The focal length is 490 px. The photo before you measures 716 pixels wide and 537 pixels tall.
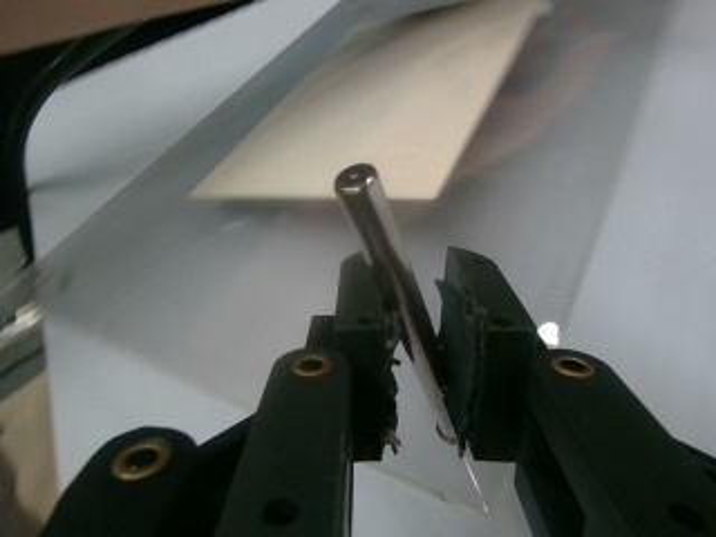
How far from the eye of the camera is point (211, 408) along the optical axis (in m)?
0.184

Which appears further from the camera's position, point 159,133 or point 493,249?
point 159,133

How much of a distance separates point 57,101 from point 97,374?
1.086 ft

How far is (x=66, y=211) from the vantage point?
30.3 centimetres

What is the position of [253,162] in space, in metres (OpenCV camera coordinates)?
(-0.060, -0.062, 0.284)

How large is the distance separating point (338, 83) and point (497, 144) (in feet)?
0.422

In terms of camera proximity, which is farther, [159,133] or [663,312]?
[159,133]

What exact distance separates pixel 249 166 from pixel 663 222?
0.688ft

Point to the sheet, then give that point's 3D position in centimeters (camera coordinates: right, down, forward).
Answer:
[262, 278], at (-4.3, 0.5, 22.2)

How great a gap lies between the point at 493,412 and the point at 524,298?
0.111 metres

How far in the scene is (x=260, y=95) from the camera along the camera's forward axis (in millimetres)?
341

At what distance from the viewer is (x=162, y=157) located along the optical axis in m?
0.317

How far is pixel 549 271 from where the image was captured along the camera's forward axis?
186 mm

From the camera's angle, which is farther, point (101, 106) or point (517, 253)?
point (101, 106)

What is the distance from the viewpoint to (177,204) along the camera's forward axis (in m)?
0.277

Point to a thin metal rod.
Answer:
(381, 253)

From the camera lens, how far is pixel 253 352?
7.71 inches

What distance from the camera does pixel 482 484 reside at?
0.469ft

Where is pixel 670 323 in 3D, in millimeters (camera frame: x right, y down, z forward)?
(105, 18, 161)
